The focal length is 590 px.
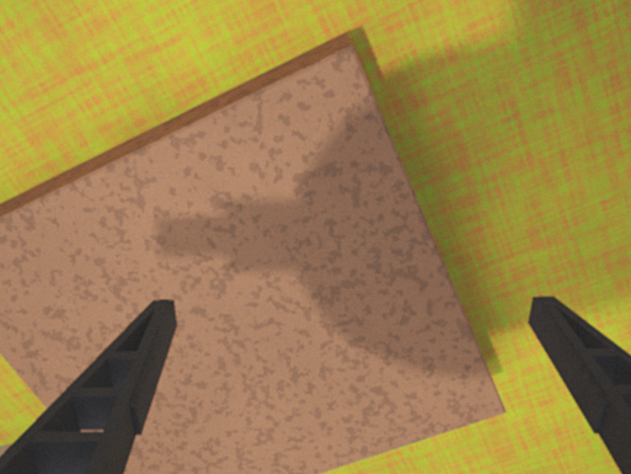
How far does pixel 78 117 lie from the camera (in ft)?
0.601

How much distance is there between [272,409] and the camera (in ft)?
0.660

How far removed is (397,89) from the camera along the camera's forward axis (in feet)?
0.594

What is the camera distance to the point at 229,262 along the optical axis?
176 mm

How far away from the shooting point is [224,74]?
0.585ft

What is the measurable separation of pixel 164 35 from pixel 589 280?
16.4 centimetres

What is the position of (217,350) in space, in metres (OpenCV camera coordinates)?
(-0.032, 0.037, 0.190)

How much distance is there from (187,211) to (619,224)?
14.2cm

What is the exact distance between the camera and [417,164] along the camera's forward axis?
0.192 meters

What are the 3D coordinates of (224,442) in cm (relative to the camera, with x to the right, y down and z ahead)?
(-3.2, 7.3, 20.8)

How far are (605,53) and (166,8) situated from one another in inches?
5.08

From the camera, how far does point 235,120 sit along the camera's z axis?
0.515 ft

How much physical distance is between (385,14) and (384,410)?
0.127 meters

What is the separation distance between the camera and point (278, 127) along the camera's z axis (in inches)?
6.23
